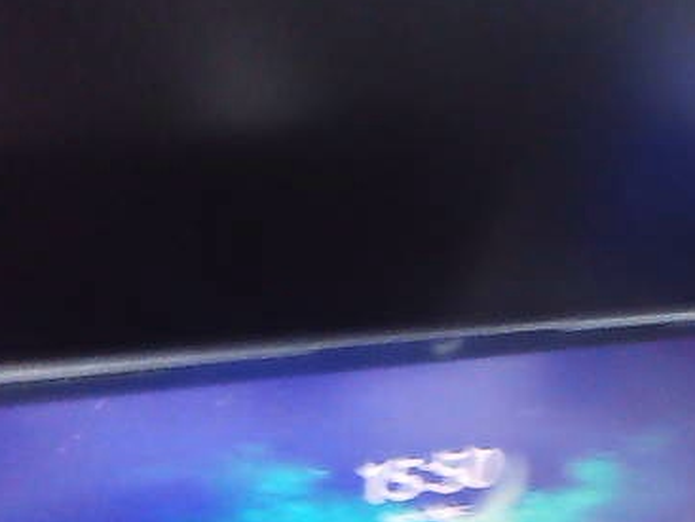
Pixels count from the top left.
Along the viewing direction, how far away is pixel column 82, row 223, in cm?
34.3 centimetres.
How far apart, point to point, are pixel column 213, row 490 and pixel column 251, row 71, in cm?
15.8 centimetres.
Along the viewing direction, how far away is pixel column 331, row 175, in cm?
37.4 centimetres.
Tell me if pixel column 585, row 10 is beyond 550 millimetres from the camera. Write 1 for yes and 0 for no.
0
